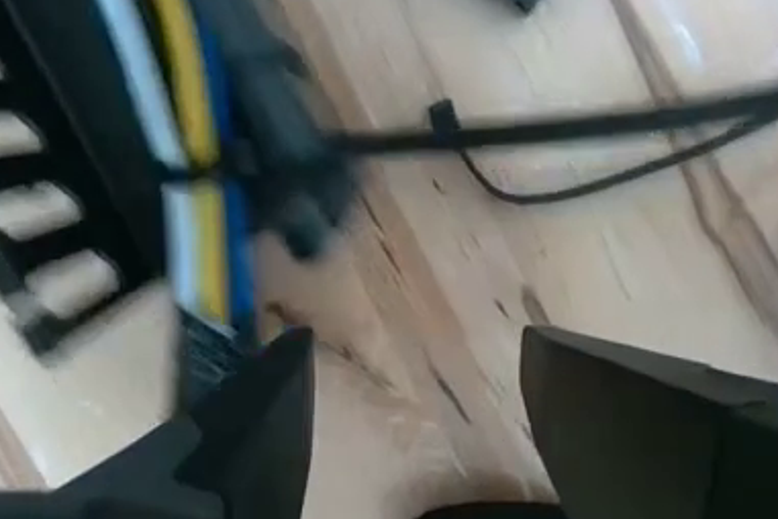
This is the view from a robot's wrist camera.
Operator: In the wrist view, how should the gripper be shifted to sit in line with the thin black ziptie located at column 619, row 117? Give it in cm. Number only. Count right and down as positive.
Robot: +3.8, -3.4
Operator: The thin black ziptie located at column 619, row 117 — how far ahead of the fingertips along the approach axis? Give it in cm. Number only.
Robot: 2.5
